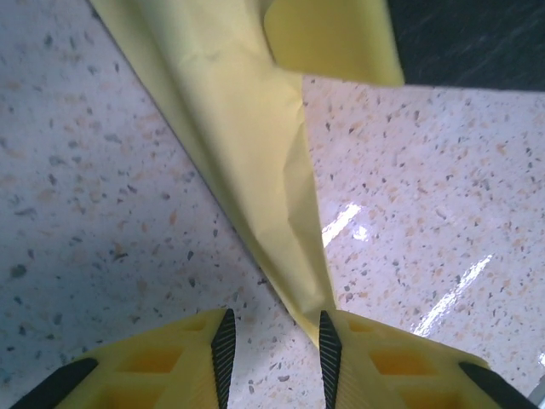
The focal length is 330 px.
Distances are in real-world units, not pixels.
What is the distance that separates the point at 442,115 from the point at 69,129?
128mm

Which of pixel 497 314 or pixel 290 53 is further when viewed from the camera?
pixel 497 314

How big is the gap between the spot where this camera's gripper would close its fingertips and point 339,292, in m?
0.035

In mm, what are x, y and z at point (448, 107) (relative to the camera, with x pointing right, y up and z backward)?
(69, 38, -129)

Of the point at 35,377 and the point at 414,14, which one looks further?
the point at 35,377

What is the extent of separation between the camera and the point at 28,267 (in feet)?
0.284

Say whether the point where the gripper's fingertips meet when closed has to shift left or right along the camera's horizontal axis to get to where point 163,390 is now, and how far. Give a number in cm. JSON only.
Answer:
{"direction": "left", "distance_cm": 2.0}

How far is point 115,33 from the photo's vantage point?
0.290 ft

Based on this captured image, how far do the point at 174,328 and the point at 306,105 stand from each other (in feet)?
0.253

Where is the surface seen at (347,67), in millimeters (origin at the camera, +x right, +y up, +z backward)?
(17, 31, -75)

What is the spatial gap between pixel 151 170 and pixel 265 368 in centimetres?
7.5

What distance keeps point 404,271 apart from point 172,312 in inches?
3.41

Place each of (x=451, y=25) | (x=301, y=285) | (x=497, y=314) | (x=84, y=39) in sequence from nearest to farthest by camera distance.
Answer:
(x=451, y=25)
(x=84, y=39)
(x=301, y=285)
(x=497, y=314)

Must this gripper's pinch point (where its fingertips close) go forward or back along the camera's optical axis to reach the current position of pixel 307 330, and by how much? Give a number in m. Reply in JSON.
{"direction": "forward", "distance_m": 0.021}

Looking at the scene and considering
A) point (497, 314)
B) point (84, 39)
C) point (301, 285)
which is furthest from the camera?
point (497, 314)

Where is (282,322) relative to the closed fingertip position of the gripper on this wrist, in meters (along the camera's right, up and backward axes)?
(0.002, -0.006, -0.019)

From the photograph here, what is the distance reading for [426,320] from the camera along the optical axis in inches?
5.27

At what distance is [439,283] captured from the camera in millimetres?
135

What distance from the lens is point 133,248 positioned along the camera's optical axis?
3.73 inches

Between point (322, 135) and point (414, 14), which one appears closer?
point (414, 14)

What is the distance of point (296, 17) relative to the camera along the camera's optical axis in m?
0.079

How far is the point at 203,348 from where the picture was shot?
0.222 ft

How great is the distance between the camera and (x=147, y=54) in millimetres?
91

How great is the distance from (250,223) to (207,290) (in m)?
0.025

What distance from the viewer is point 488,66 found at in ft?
0.206

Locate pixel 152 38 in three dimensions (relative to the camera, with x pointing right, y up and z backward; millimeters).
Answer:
(-33, 45, -90)

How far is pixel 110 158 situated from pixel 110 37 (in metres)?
0.032
